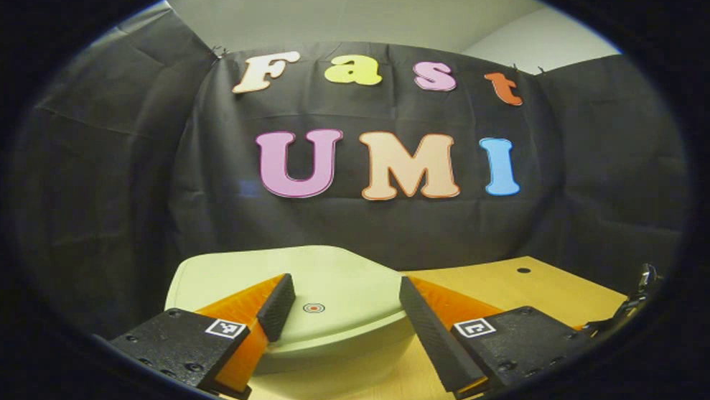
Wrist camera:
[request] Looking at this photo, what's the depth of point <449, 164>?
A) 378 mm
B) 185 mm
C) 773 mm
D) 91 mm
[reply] C
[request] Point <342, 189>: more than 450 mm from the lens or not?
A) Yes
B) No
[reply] A
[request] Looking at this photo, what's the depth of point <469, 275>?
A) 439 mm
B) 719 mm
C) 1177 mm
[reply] B
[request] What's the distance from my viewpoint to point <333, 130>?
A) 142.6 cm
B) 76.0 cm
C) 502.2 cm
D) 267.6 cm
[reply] B
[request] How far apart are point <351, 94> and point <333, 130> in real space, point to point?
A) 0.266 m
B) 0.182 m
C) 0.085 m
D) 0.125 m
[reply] B
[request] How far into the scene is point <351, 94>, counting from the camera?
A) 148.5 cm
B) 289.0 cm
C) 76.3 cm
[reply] C
